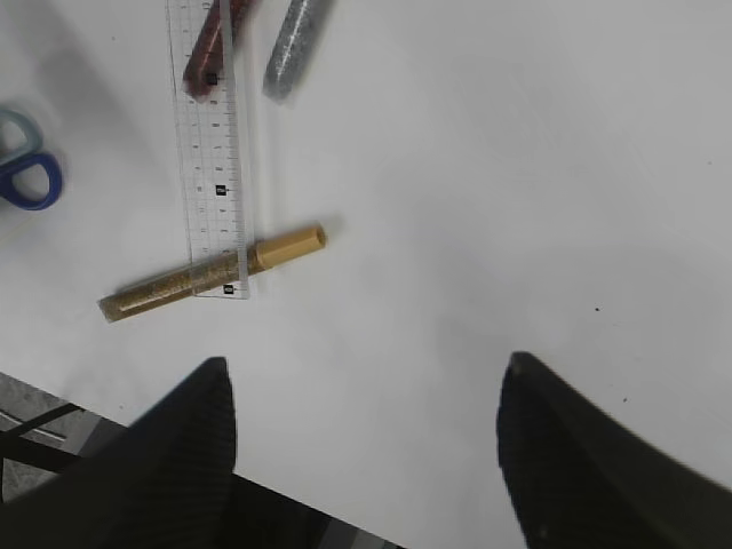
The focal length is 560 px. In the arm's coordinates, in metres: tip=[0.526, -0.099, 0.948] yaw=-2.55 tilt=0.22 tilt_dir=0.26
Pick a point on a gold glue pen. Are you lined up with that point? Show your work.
Gold glue pen: at (212, 273)
Spot straight below the gripper: (425, 193)
Gap right in the picture ≈ -0.104 m
Gap up in the picture ≈ -0.042 m
Picture right, in the arm's axes = (cos(yaw), sin(yaw)) = (cos(-2.55), sin(-2.55)) = (-0.830, -0.558)
Picture up, in the arm's axes = (-sin(yaw), cos(yaw)) = (0.558, -0.830)
Move = gap right × picture right + gap up × picture up = -0.104 × (-0.830, -0.558) + (-0.042) × (0.558, -0.830) = (0.063, 0.093) m
Goal = tip + move = (0.526, -0.099) + (0.063, 0.093) = (0.589, -0.006) m
Distance to move = √(0.063² + 0.093²) = 0.112 m
Lined up (within 0.02 m)? 0.112 ≥ 0.02, so no
